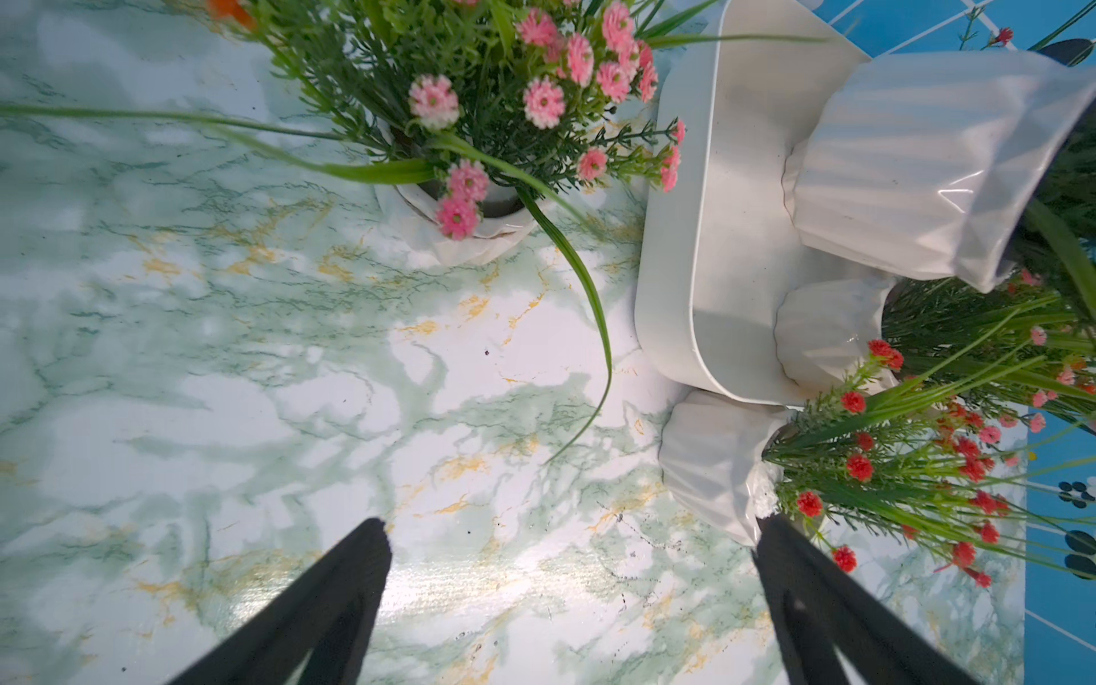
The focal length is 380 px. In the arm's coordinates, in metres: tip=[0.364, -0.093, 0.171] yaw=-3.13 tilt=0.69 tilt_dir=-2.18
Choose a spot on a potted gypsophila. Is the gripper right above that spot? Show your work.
Potted gypsophila: pixel (892, 462)
Where the gripper would land: (457, 429)
Error right in the image ≈ 0.183 m
Error up in the image ≈ -0.008 m
Image right, in the arm's axes = (cos(yaw), sin(yaw)) = (cos(-3.13), sin(-3.13)) = (-1.000, -0.012)
Image up, in the arm's axes = (-sin(yaw), cos(yaw)) = (0.012, -1.000)
Move = error right × image right + error up × image up = 0.183 × (-1.000, -0.012) + (-0.008) × (0.012, -1.000) = (-0.183, 0.006) m
New position = tip + move = (0.364, -0.093) + (-0.183, 0.006) = (0.181, -0.087) m
Length of the move = √((-0.183)² + 0.006²) = 0.183 m
Lined up (within 0.02 m)? 0.183 ≥ 0.02, so no
